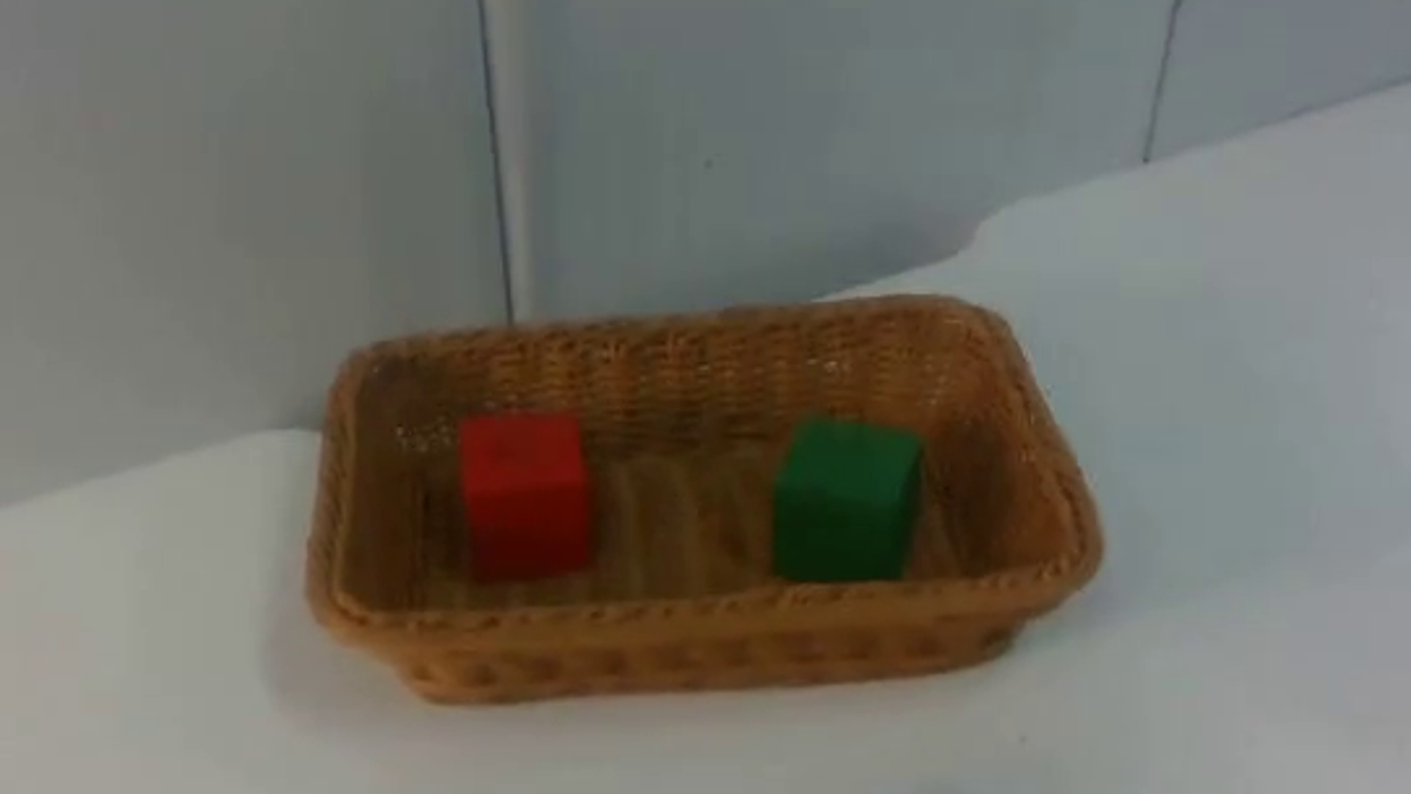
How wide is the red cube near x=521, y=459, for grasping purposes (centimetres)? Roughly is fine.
About 5 cm.
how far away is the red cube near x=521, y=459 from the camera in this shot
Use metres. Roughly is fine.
About 0.63 m.
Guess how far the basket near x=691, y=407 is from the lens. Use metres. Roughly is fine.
About 0.71 m.
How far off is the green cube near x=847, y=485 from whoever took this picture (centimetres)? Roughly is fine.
About 61 cm.
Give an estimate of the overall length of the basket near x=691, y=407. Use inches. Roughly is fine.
About 11 in.
